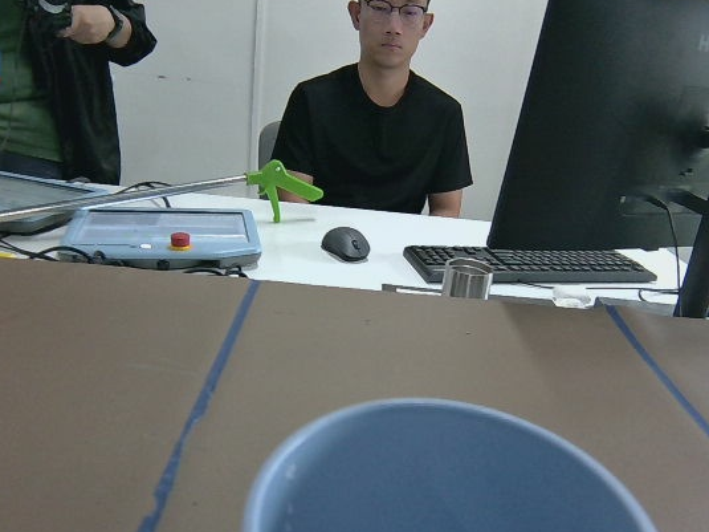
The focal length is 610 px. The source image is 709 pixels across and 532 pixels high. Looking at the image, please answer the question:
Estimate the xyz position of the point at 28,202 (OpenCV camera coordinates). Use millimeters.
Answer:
(-563, -110, 1079)

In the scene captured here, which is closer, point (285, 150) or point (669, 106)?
point (669, 106)

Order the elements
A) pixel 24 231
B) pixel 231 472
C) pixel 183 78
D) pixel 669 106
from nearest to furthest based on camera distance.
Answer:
pixel 231 472 → pixel 669 106 → pixel 24 231 → pixel 183 78

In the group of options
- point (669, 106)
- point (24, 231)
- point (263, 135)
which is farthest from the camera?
point (263, 135)

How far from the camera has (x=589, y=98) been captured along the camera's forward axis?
0.694m

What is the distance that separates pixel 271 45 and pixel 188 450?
89.40 inches

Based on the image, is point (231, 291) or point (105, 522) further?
point (231, 291)

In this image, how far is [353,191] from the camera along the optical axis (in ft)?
5.021

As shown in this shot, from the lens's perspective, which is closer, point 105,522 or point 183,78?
point 105,522

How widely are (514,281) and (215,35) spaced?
6.107 feet

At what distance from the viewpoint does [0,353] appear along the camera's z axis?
491 millimetres

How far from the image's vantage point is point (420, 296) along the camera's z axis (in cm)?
67.7

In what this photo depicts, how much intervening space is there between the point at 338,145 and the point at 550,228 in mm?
827

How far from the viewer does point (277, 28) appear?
7.927 ft

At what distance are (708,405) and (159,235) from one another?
808mm

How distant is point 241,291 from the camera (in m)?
0.645

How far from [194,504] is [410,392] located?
19.7cm

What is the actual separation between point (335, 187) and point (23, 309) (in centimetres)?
102.6

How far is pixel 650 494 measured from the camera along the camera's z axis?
0.401 meters

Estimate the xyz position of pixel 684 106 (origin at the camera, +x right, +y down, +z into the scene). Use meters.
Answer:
(0.403, -0.194, 0.742)

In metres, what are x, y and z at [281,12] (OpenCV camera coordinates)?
(-0.280, -0.975, 2.398)

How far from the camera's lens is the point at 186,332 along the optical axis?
1.809ft

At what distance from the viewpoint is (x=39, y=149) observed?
5.149ft
